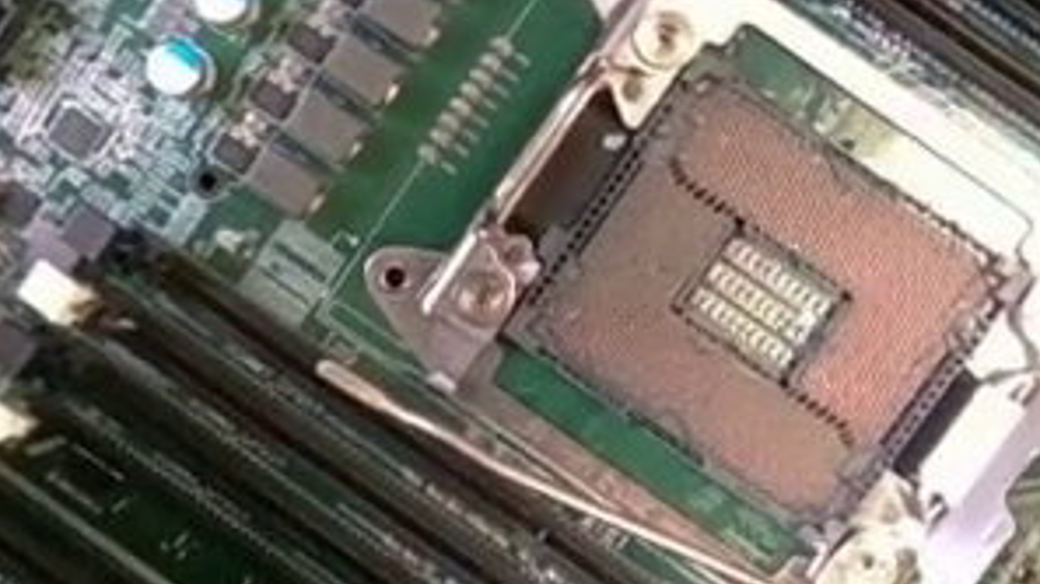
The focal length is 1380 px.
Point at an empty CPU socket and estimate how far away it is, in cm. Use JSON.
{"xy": [768, 288], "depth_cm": 20.7}
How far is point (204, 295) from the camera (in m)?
0.209
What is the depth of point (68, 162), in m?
0.216
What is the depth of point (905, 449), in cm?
20.4
